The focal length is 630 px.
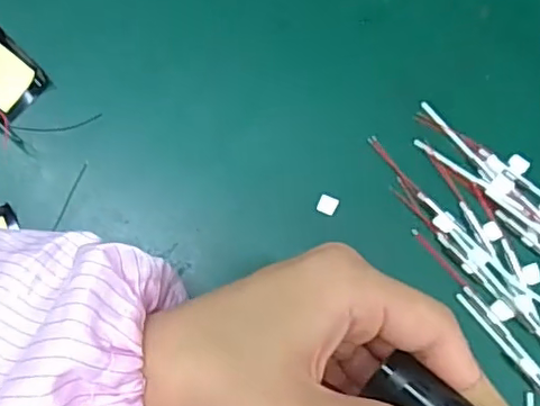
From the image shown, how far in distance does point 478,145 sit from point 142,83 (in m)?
0.164

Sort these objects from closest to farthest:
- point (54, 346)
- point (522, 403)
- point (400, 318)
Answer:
point (54, 346) → point (400, 318) → point (522, 403)

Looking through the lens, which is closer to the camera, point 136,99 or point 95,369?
point 95,369

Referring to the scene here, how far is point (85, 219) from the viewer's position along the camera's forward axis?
11.32 inches

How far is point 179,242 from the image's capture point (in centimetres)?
29.6

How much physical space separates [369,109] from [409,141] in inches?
0.94

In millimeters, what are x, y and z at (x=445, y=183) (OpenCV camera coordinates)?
(79, -8, 319)

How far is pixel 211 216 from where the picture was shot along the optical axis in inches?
11.95

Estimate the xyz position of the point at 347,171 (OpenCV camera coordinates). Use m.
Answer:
(0.035, -0.014, 0.317)

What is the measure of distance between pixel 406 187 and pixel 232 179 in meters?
0.082

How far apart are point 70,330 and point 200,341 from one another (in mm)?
41

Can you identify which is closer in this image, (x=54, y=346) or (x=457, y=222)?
(x=54, y=346)

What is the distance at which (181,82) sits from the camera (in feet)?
1.045

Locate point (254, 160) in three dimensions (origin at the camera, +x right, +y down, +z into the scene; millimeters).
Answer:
(-10, -20, 315)

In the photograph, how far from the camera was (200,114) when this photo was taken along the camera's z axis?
31.7cm

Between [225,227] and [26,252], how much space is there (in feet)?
0.354

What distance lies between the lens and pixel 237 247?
303mm

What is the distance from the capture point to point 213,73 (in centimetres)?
32.2

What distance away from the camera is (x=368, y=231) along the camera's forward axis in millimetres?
311

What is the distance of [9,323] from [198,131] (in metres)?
0.147

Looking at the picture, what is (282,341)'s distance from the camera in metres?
0.191

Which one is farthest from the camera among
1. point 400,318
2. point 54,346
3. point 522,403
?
point 522,403
